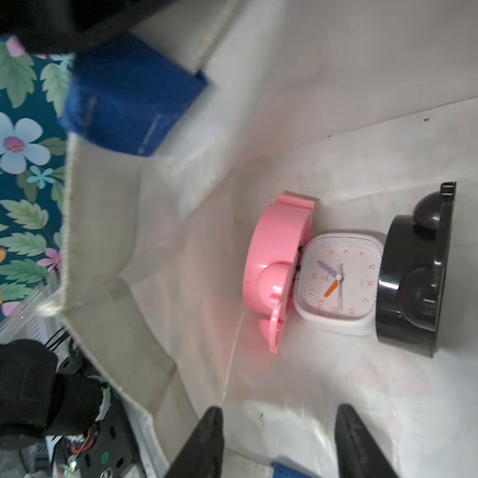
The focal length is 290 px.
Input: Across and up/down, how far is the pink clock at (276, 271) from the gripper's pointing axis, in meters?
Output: It's 0.004 meters to the right and 0.032 meters down.
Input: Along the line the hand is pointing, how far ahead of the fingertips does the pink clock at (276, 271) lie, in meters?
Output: I'd say 0.147 meters.
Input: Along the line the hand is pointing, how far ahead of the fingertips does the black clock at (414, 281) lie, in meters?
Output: I'd say 0.104 meters.
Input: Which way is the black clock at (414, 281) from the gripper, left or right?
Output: Going by the photo, right.
